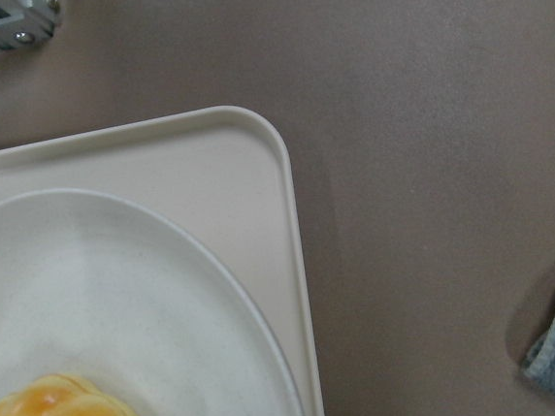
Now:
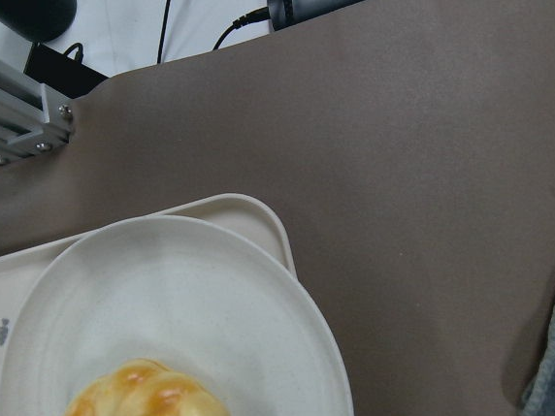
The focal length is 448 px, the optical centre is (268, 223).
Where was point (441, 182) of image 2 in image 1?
[468, 115]
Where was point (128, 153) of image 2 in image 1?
[119, 54]
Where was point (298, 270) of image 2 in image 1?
[296, 198]
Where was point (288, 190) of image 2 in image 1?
[295, 110]
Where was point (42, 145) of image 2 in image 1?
[22, 35]
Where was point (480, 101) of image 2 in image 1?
[523, 26]
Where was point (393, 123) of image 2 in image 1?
[421, 44]
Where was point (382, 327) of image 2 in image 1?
[383, 268]
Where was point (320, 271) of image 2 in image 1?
[321, 201]
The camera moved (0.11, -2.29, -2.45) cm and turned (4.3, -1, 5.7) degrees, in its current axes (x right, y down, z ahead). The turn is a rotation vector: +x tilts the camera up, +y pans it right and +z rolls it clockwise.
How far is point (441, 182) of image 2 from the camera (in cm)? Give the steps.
Same point in image 1: (468, 115)
Lens distortion: small
With the camera's turn undone = (468, 115) rotated by (-4.3, 1, -5.7) degrees = (464, 130)
Shift in y = 130 − 182 = -52 px
Pixels from centre = 130 − 223 = -93 px
Depth = (focal length × move down − pixels from centre × move ahead) ÷ shift = (448 × (-2.29) − (-93) × (-2.45)) ÷ (-52) = (-1025.92 − 227.85) ÷ (-52) = -1253.77 ÷ (-52) = 24.1 cm
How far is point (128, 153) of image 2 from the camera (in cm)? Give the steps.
Same point in image 1: (119, 54)
Lens distortion: small
With the camera's turn undone = (119, 54) rotated by (-4.3, 1, -5.7) degrees = (117, 107)
Shift in y = 107 − 153 = -46 px
Pixels from centre = 107 − 223 = -116 px
Depth = (focal length × move down − pixels from centre × move ahead) ÷ shift = (448 × (-2.29) − (-116) × (-2.45)) ÷ (-46) = (-1025.92 − 284.2) ÷ (-46) = -1310.12 ÷ (-46) = 28.5 cm
